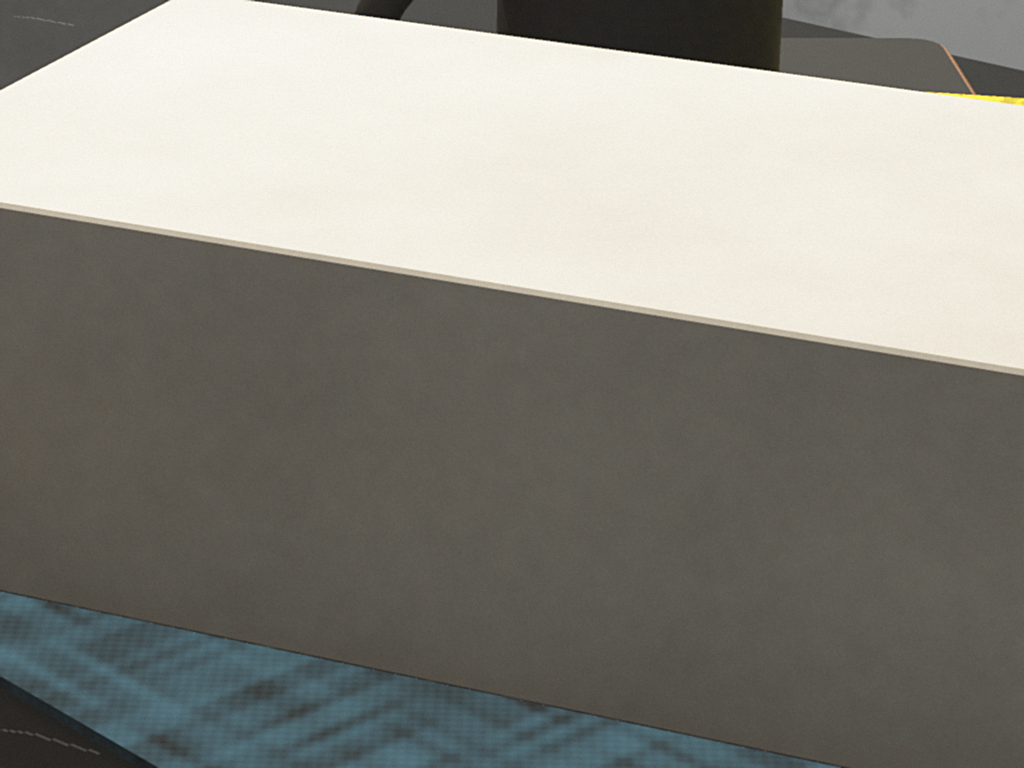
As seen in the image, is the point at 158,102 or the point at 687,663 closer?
the point at 687,663

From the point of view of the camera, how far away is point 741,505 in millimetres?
553

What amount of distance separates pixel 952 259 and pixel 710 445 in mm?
57

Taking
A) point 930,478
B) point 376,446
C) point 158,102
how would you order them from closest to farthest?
point 930,478 → point 376,446 → point 158,102

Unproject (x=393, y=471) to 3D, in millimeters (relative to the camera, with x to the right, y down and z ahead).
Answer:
(-21, 15, 577)

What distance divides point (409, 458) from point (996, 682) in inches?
4.25

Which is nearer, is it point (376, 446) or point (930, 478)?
point (930, 478)

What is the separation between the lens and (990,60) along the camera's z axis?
3.918ft

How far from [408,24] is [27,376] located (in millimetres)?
140

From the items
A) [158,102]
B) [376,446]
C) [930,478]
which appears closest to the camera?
[930,478]

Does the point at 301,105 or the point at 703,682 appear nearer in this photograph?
the point at 703,682

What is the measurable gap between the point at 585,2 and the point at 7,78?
0.252 metres

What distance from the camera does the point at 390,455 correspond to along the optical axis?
1.891 feet

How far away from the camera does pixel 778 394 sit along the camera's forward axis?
54.3cm

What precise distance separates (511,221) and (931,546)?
0.098m

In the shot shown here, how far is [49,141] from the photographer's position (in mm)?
622

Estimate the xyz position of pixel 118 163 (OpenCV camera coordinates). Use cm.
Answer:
(-7.3, -4.1, 61.1)

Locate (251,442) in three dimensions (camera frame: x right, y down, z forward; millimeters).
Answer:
(-46, 10, 586)

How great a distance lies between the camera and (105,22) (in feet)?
3.208

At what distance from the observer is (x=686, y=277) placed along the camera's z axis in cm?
56.1

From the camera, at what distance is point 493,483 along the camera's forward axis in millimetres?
570

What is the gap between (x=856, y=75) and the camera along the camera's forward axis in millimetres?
908
